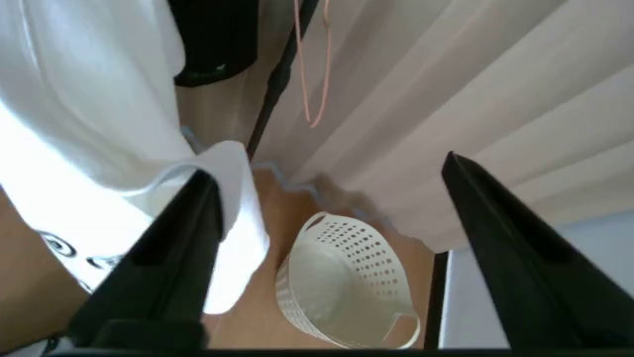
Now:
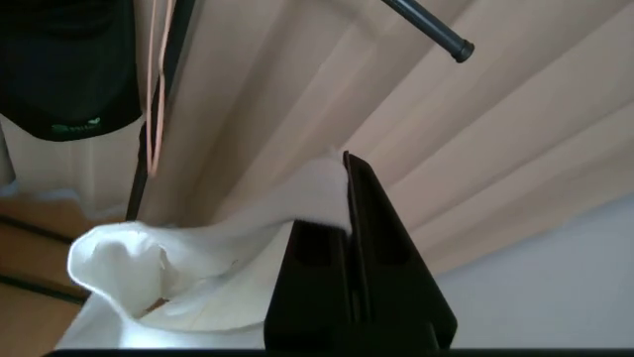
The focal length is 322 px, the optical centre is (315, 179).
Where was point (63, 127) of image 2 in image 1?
[195, 74]
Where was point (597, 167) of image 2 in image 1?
out of view
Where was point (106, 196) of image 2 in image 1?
[216, 135]
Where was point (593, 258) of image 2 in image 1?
out of view
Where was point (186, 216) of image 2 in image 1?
[285, 157]
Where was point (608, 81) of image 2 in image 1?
out of view
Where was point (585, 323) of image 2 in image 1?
out of view
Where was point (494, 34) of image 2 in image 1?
out of view
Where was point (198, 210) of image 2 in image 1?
[296, 152]
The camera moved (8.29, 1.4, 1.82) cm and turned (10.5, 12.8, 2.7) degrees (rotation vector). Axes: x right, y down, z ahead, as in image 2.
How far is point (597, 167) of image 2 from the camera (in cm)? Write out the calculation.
Same point in image 1: out of view, so can't triangulate
Depth ≈ 76.8 cm
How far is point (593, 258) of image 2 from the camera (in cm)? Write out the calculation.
Same point in image 1: out of view, so can't triangulate
Depth ≈ 75.6 cm
